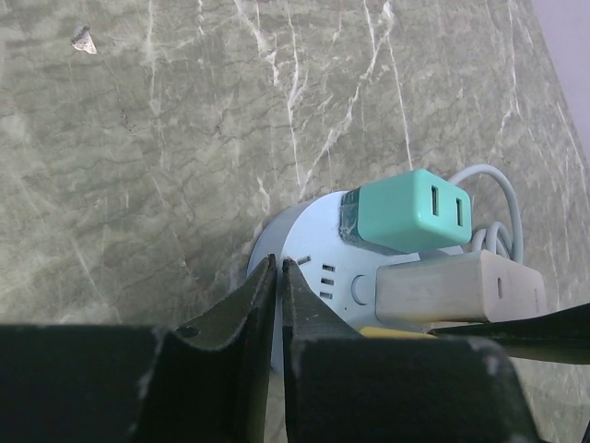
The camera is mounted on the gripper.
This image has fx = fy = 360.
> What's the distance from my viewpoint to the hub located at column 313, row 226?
16.5 centimeters
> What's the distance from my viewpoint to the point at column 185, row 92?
17.4 centimeters
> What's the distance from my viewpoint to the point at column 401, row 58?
28.6 centimeters
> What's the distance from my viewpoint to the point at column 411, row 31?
30.3 centimeters
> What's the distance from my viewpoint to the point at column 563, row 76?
52.2 centimeters
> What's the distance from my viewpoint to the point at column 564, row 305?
38.1 centimeters
